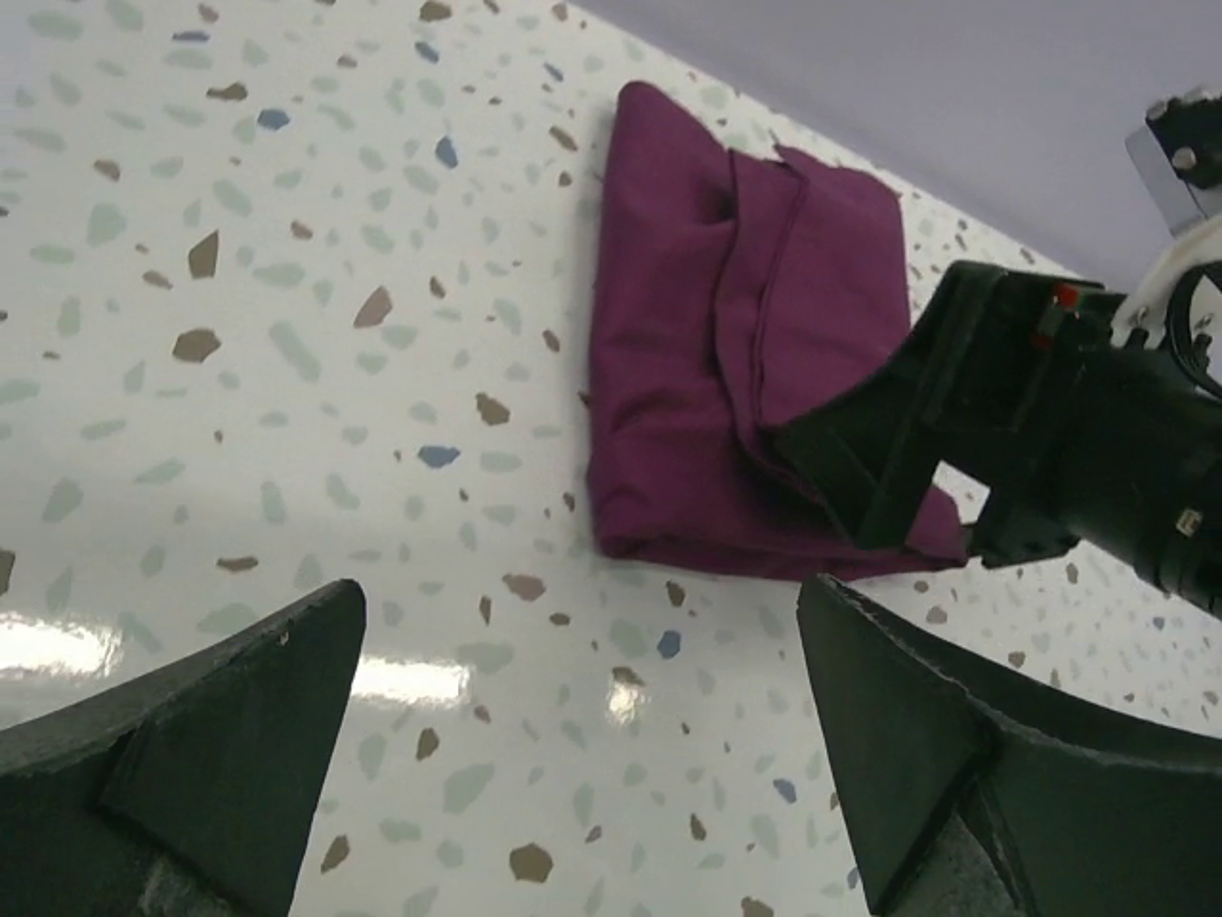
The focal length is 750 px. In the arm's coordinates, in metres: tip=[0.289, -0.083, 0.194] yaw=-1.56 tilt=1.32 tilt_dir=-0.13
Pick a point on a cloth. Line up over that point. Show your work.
Cloth: pixel (753, 287)
Spot straight below the gripper: (381, 700)
Error right in the image ≈ 0.176 m
Error up in the image ≈ 0.241 m
Image right, in the arm's axes = (cos(yaw), sin(yaw)) = (cos(-1.56), sin(-1.56)) = (0.011, -1.000)
Image up, in the arm's axes = (-sin(yaw), cos(yaw)) = (1.000, 0.011)
Move = error right · image right + error up · image up = 0.176 · (0.011, -1.000) + 0.241 · (1.000, 0.011) = (0.243, -0.173) m
New position = tip + move = (0.289, -0.083) + (0.243, -0.173) = (0.532, -0.256) m
Length of the move = √(0.243² + (-0.173)²) = 0.298 m
Lined up before moving (within 0.02 m)? 0.298 ≥ 0.02, so no
